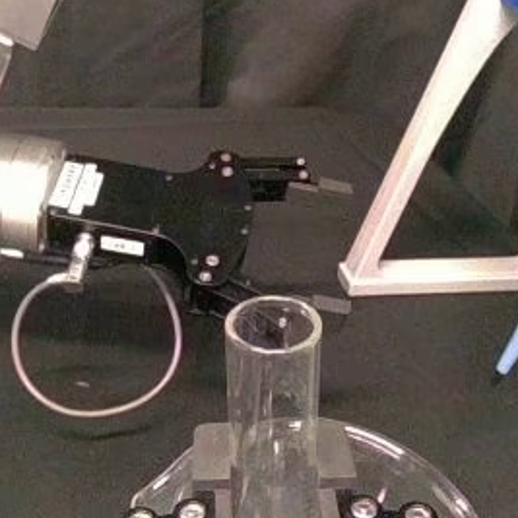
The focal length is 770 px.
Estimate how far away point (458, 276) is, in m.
0.55
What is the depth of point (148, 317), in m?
0.48
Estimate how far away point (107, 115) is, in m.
0.78
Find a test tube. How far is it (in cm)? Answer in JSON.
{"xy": [272, 332], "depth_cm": 14.1}
